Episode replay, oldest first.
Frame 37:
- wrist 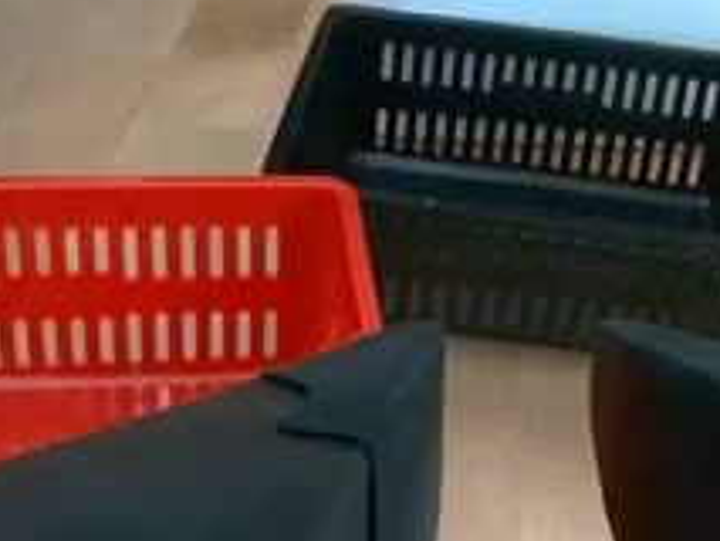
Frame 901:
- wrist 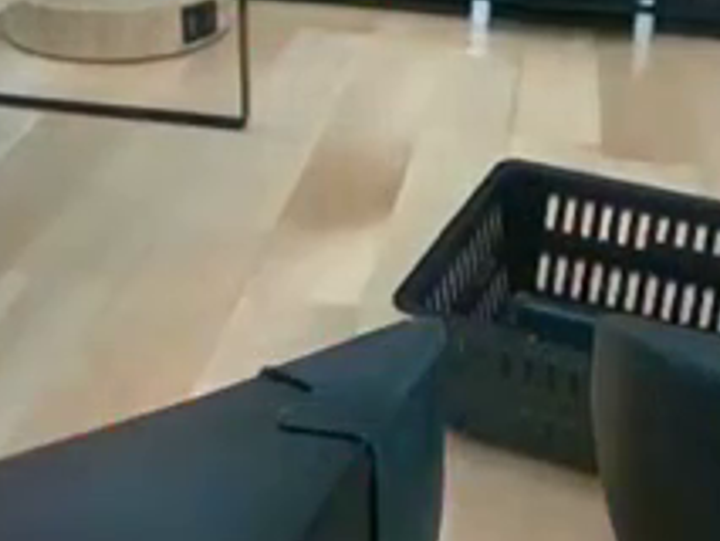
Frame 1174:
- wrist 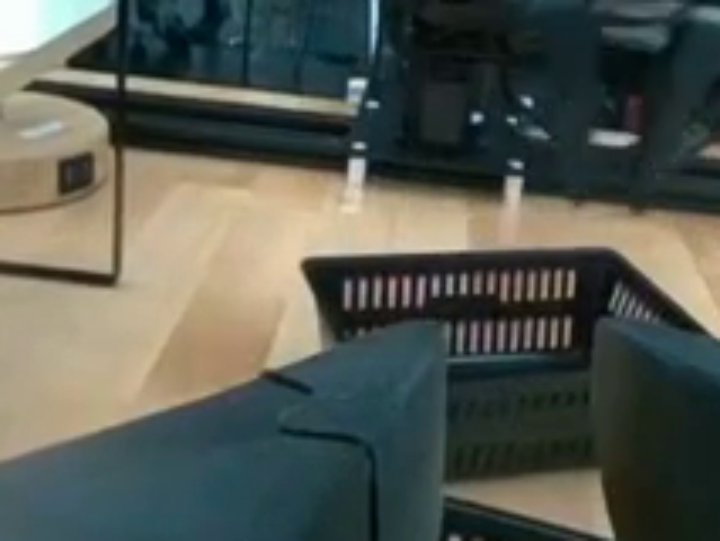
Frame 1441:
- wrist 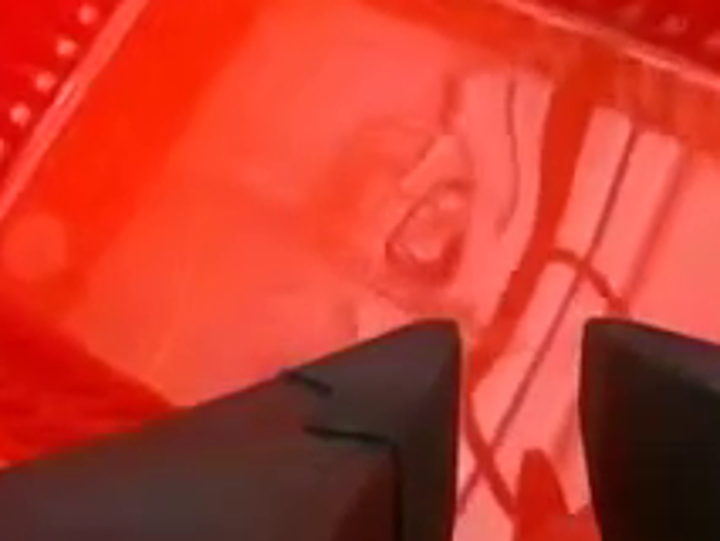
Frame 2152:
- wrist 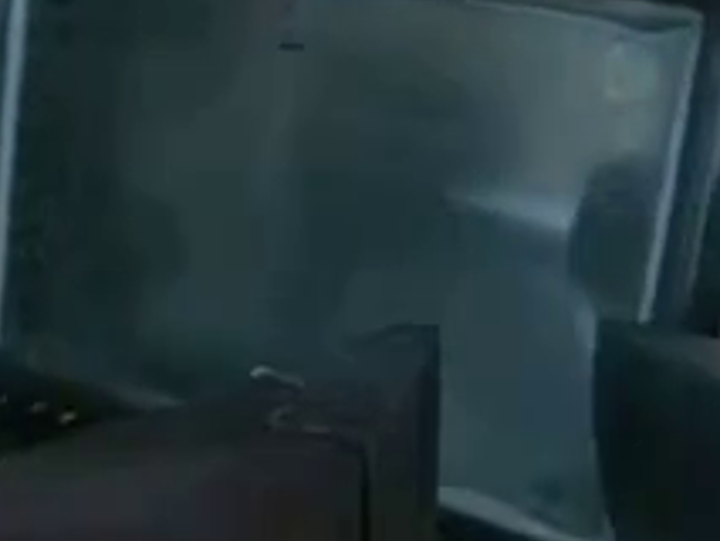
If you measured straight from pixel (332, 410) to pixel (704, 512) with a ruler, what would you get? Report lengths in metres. 0.03
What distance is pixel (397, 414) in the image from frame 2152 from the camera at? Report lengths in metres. 0.08
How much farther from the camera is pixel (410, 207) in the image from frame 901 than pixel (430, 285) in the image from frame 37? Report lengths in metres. 0.21
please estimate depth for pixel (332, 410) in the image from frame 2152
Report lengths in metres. 0.08
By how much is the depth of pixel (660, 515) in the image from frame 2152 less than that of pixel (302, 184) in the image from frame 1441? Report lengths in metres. 0.26
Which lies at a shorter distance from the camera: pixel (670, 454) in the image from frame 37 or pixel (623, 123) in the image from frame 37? pixel (670, 454) in the image from frame 37
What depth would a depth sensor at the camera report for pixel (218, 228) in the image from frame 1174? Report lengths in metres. 0.72
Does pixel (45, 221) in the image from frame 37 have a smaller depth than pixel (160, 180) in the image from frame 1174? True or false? True.
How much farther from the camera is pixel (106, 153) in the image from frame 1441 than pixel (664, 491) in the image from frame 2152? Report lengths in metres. 0.28
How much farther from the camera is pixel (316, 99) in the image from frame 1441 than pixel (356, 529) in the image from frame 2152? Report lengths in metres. 0.29
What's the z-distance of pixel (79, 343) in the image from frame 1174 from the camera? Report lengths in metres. 0.56
